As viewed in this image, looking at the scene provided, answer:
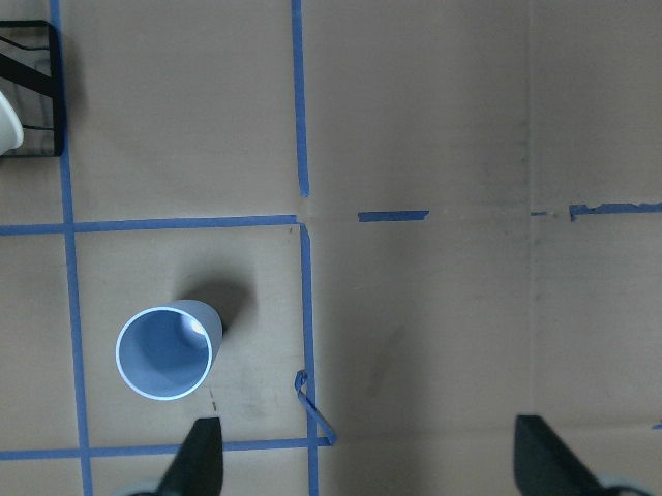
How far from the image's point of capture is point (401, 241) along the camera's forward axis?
0.499m

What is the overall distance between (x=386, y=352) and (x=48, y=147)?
403mm

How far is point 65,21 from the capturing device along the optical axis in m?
0.472

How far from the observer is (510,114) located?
0.494 metres

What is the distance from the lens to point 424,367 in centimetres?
51.0

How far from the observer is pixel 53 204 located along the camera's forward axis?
1.589 feet

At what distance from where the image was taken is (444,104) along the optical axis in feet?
1.610

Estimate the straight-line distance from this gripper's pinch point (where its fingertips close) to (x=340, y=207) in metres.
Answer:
0.349

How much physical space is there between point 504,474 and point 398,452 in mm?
120

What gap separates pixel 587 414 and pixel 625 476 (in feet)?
0.283

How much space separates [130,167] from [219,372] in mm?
230

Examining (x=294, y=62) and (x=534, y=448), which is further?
(x=294, y=62)

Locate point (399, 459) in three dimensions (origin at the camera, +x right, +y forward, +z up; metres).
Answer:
(0.069, 0.516, -0.229)

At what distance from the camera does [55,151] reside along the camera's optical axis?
1.560 ft

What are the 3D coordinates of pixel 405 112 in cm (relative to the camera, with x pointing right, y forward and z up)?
(7.2, 49.0, 13.9)

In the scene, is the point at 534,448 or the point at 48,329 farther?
the point at 48,329

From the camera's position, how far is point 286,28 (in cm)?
48.0

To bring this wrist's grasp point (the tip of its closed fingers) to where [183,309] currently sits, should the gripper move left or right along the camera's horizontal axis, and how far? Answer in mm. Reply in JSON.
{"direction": "left", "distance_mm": 143}

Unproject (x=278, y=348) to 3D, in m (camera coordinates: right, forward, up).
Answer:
(-0.060, 0.504, -0.107)

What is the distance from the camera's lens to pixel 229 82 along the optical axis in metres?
0.482

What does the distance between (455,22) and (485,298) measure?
0.938 feet

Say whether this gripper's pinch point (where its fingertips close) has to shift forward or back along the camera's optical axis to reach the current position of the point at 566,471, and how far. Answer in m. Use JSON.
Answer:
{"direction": "back", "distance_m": 0.047}

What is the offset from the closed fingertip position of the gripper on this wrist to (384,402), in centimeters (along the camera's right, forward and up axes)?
(4.0, 35.1, -10.7)

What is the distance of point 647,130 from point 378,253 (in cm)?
31.0
